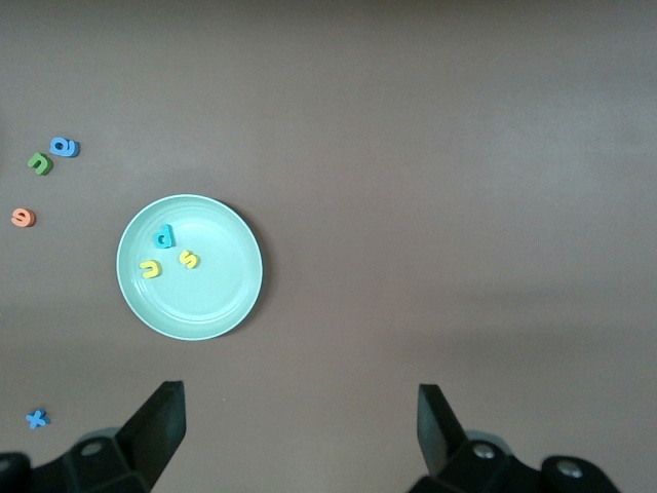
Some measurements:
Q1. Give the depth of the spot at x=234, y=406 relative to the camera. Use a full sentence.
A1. Looking through the camera, the spot at x=234, y=406 is about 0.576 m away.

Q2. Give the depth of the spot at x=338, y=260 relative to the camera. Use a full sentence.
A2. Looking through the camera, the spot at x=338, y=260 is about 0.551 m away.

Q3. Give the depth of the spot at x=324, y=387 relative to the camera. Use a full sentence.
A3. Looking through the camera, the spot at x=324, y=387 is about 0.569 m away.

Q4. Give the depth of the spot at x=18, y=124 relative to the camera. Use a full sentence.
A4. Looking through the camera, the spot at x=18, y=124 is about 0.543 m away.

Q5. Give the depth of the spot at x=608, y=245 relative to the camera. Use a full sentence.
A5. Looking through the camera, the spot at x=608, y=245 is about 0.540 m away.

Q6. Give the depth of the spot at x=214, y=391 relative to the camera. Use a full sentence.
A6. Looking through the camera, the spot at x=214, y=391 is about 0.574 m away.

